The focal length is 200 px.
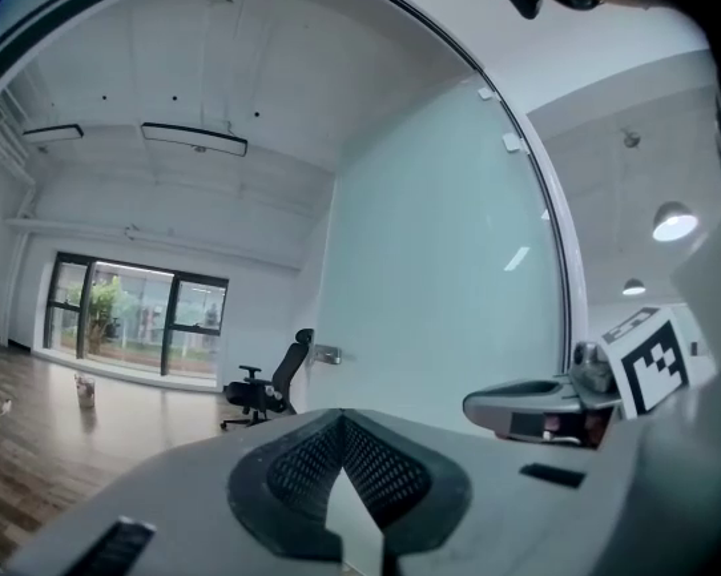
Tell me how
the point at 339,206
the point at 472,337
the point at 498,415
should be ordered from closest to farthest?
1. the point at 498,415
2. the point at 472,337
3. the point at 339,206

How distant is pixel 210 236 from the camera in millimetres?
2574

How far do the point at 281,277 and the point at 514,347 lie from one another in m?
3.184

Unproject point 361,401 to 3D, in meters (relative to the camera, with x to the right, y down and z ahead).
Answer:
(0.009, 0.431, 0.697)

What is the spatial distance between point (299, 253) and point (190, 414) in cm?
275.7

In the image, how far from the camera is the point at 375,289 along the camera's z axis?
775 millimetres

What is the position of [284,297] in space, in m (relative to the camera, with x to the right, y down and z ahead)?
(-1.236, 0.140, 3.097)

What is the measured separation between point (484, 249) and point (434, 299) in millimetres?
210

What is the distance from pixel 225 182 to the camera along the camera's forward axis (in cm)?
264.8

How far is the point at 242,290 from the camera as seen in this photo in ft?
9.148

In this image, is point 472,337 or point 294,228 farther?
point 294,228

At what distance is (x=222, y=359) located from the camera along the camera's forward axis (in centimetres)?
246.5

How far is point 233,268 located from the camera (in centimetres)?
277.0

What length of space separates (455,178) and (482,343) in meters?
0.547

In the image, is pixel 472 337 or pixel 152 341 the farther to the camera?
pixel 152 341

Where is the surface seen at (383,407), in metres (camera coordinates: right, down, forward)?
(0.089, 0.416, 0.631)

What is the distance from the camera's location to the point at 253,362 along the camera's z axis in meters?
2.684

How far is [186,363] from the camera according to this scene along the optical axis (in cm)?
233.9

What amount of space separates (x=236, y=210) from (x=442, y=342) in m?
3.469

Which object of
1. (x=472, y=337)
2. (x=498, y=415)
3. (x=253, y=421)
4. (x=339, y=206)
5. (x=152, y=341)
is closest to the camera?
(x=498, y=415)

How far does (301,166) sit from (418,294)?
2771 mm

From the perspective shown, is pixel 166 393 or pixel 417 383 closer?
pixel 417 383

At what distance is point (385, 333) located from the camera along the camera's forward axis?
2.305ft
